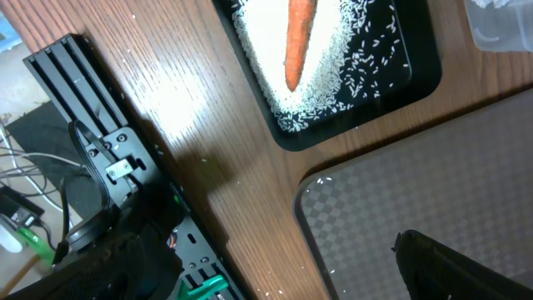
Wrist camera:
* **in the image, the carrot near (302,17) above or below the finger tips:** above
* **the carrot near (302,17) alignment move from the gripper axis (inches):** 1.3 right, 2.8 up
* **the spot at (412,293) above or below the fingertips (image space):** below
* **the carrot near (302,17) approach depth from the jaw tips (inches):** 8.9
